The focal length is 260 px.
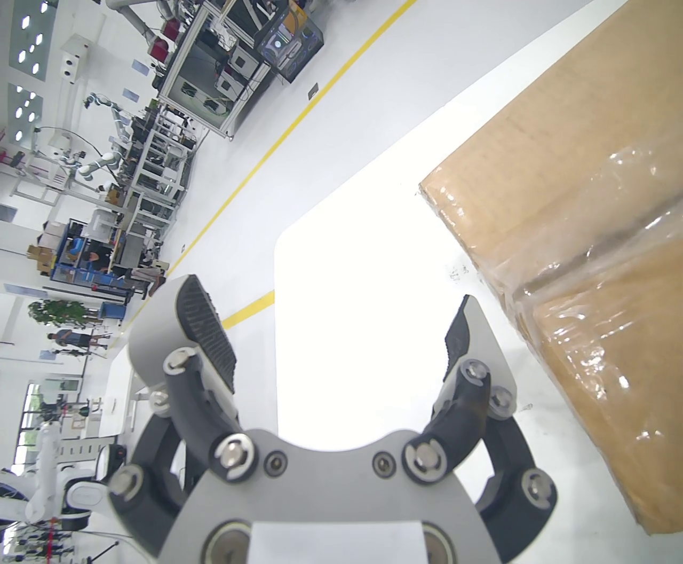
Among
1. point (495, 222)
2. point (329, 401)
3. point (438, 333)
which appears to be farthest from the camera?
point (329, 401)

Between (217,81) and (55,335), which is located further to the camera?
(55,335)

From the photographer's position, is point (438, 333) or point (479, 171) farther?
point (438, 333)

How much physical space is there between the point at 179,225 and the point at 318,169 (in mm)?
2953

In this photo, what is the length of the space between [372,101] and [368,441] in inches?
67.47

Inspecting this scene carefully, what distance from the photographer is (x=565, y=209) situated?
142 mm

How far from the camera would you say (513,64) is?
0.340 m

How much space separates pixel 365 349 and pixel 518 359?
0.204 metres

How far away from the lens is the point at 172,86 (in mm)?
2507

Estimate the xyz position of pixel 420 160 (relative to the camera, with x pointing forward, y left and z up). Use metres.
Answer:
(0.414, -0.146, 0.203)

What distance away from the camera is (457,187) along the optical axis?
0.635 feet

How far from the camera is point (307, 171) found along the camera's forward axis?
173.5 centimetres

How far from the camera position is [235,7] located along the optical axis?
200.3 centimetres

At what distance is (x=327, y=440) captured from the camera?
41.4 cm

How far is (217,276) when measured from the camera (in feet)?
7.619

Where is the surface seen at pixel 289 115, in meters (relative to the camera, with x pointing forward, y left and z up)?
(2.136, 0.366, 1.439)

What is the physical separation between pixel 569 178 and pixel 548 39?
358 mm

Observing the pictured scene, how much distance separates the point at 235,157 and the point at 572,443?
10.742ft

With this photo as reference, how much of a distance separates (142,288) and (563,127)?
4.989 meters

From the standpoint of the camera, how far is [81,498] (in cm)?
120.2

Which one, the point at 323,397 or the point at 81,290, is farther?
the point at 81,290

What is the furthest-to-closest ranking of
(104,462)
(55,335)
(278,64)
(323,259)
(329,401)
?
1. (55,335)
2. (104,462)
3. (278,64)
4. (323,259)
5. (329,401)

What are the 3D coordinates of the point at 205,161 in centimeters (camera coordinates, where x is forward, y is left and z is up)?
(358.2, 181.8, 175.7)
